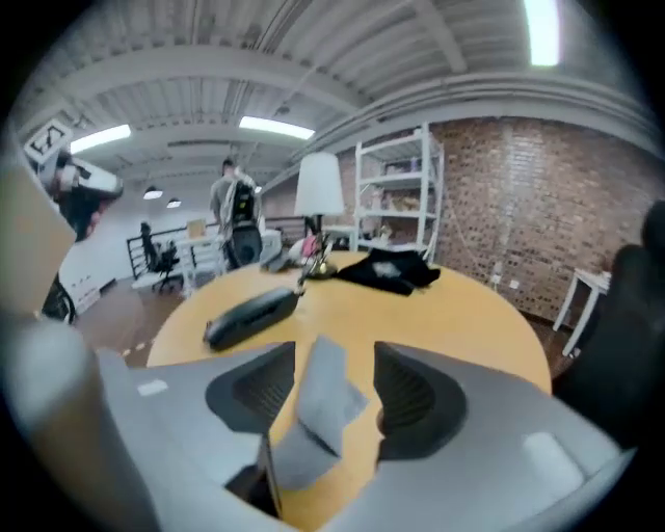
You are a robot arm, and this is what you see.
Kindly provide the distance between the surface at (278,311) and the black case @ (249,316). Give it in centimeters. 5.7 cm.
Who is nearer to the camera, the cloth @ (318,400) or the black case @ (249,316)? The cloth.
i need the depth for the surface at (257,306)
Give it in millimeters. 262 mm.
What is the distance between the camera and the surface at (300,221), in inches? 172.3 in.
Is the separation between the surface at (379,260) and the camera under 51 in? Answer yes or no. Yes.
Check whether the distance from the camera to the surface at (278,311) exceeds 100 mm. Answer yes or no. Yes.
